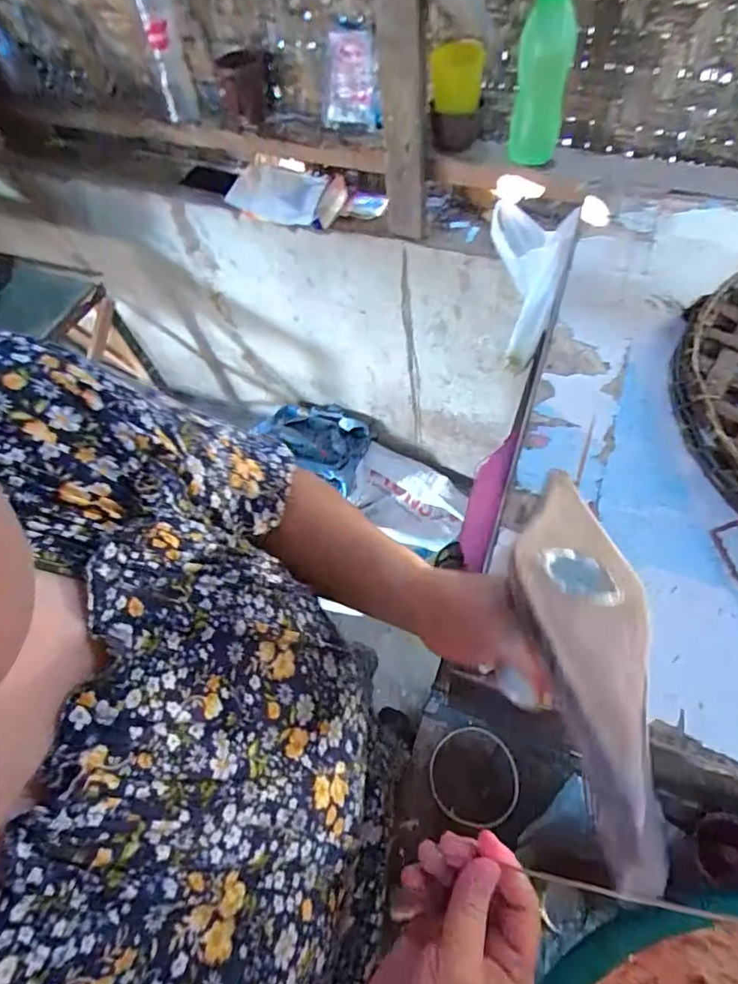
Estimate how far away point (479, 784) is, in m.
0.522
